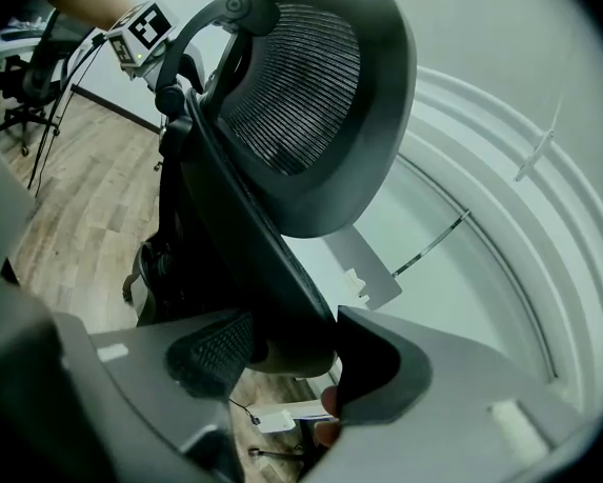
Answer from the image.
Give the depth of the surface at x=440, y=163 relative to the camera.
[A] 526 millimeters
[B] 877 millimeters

B

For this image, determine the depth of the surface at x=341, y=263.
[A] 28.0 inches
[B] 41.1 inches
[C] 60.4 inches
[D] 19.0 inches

B

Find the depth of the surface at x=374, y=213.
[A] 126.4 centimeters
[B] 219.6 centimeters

A

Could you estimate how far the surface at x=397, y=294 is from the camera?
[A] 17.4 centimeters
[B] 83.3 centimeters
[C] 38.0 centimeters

B

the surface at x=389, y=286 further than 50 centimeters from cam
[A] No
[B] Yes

B

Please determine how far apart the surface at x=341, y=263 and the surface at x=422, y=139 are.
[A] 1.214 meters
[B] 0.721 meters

A

